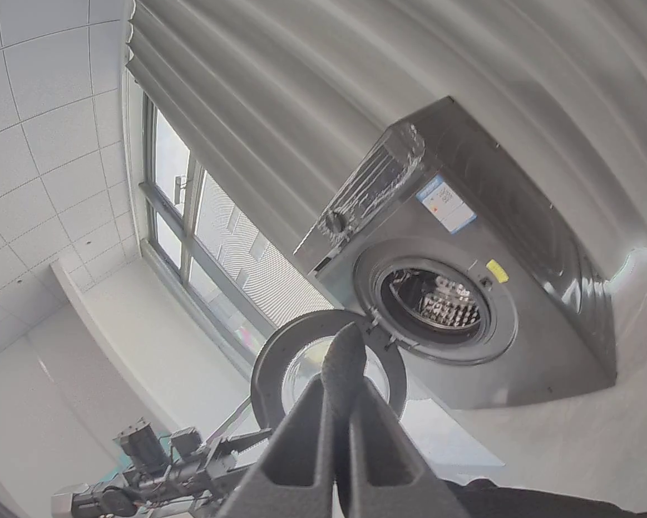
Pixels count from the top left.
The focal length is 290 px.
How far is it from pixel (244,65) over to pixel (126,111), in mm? 1693 mm
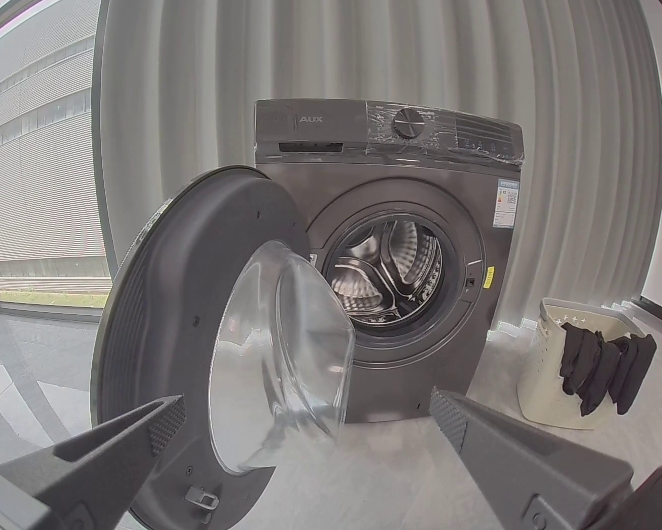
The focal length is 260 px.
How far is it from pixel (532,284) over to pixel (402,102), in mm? 1053 mm
